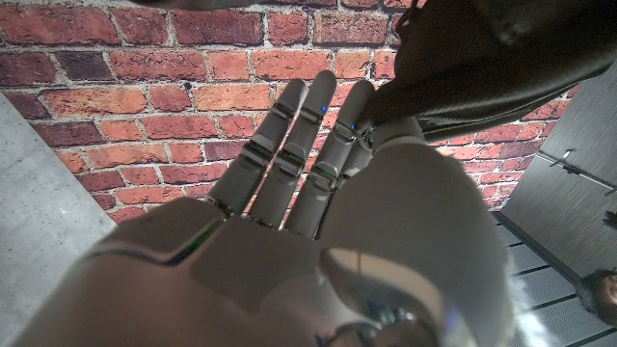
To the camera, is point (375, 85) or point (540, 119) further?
point (540, 119)

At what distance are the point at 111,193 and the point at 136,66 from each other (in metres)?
0.380

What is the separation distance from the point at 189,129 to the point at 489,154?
1.015 metres

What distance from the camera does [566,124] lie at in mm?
1454

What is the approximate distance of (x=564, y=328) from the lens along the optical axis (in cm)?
136.4

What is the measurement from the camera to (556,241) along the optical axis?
1.606m

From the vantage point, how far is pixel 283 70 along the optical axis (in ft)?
1.718

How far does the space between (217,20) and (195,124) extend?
236mm

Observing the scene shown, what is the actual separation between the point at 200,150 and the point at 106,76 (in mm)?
234

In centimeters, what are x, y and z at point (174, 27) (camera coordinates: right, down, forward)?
(-29.1, -29.8, 45.0)

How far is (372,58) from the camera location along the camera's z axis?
0.539 metres

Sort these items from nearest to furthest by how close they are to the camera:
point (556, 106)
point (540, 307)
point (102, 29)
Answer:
point (102, 29), point (556, 106), point (540, 307)

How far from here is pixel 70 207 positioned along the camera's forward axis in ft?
2.286

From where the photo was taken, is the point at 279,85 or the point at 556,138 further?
the point at 556,138

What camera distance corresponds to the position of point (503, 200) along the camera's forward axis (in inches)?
39.84

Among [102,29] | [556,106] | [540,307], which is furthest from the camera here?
[540,307]

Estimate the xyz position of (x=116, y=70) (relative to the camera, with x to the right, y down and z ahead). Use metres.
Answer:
(-0.435, -0.225, 0.474)

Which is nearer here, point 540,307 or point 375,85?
point 375,85

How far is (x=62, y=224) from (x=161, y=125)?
470mm

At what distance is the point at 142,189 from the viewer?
654mm

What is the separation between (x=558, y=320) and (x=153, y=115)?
2.387 metres

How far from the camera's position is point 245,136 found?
0.600m

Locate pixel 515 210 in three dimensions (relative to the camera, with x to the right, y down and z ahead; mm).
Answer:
(1767, 238, 1868)
